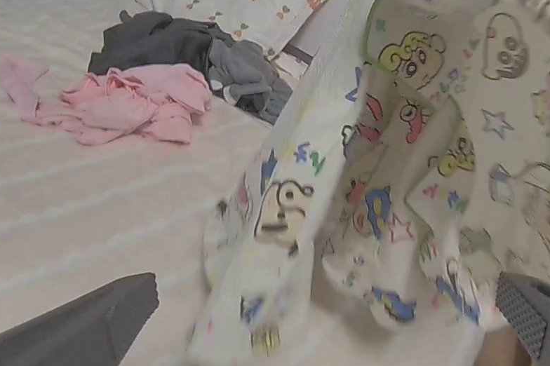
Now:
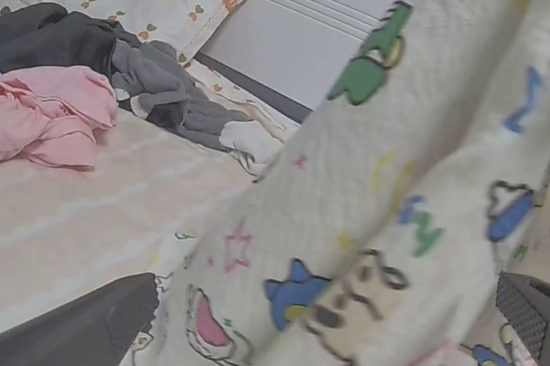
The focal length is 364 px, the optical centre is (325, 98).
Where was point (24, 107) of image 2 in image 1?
[138, 97]
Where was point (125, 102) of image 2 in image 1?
[219, 91]
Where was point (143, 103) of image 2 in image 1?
[232, 92]
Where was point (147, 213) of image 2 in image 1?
[225, 178]
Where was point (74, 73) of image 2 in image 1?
[176, 70]
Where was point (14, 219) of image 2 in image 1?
[128, 177]
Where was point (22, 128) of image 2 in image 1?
[136, 112]
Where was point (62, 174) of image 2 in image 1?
[165, 147]
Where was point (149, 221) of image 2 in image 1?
[226, 185]
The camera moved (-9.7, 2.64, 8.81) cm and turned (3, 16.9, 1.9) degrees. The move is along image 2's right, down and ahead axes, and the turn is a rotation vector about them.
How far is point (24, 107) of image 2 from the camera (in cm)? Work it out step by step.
Match in image 1: (138, 97)
Lens distortion: too large to triangulate
Depth: about 36.5 cm
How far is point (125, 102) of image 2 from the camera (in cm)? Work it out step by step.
Match in image 1: (219, 91)
Lens distortion: too large to triangulate
Depth: about 58.0 cm
